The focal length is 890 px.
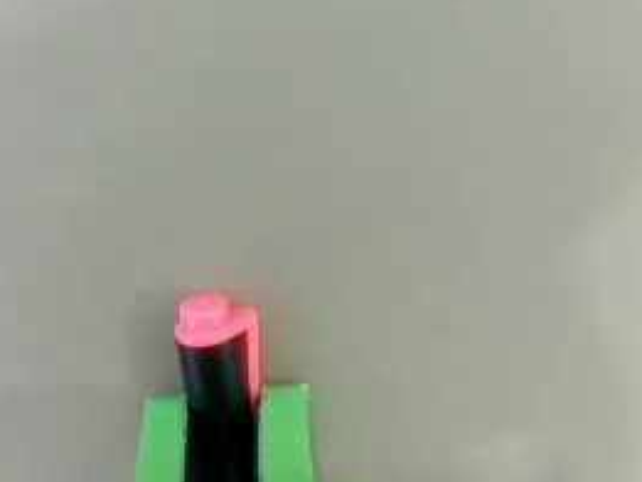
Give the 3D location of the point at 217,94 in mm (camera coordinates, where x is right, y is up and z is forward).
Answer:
(-16, 23, 138)

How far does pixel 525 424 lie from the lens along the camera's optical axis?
167 mm

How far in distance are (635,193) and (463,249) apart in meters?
0.03

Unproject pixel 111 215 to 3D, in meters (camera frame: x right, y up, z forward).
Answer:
(-0.034, 0.004, 0.145)

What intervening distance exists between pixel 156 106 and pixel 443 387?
7.3cm

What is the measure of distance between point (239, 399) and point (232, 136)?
0.143 ft

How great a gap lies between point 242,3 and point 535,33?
1.83 inches

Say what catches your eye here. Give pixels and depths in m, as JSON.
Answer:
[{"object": "slim black pen", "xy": [220, 389], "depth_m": 0.144}]

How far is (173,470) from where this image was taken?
0.415ft

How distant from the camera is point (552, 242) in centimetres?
15.2

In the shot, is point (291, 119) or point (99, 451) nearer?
point (291, 119)

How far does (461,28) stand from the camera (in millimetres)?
136

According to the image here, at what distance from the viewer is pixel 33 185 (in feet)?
0.47

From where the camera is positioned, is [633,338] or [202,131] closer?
[202,131]

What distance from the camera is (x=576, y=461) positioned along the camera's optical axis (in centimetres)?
17.2

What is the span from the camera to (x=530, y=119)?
0.14 m

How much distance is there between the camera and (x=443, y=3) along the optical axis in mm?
134

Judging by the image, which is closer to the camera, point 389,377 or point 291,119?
point 291,119
